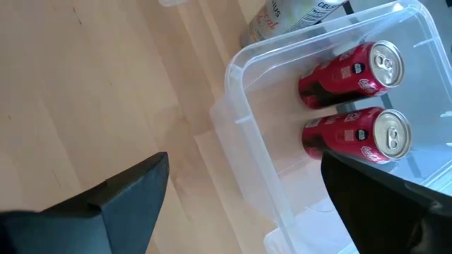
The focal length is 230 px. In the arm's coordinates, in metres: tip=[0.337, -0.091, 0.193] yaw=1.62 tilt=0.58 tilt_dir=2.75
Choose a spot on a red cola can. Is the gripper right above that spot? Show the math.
Red cola can: at (358, 76)
Where the gripper would land: (192, 165)
Error right in the picture ~ 0.170 m
Error up in the picture ~ 0.101 m
Picture right, in the arm's axes = (cos(yaw), sin(yaw)) = (cos(1.62), sin(1.62)) = (-0.049, 0.999)
Picture up, in the arm's axes = (-sin(yaw), cos(yaw)) = (-0.999, -0.049)
Move = error right * picture right + error up * picture up = 0.170 * (-0.049, 0.999) + 0.101 * (-0.999, -0.049) = (-0.109, 0.165) m
Target = tip + move = (0.337, -0.091) + (-0.109, 0.165) = (0.228, 0.074) m
Length of the move = sqrt((-0.109)**2 + 0.165**2) = 0.198 m
Lined up (within 0.02 m)? 0.198 >= 0.02, so no
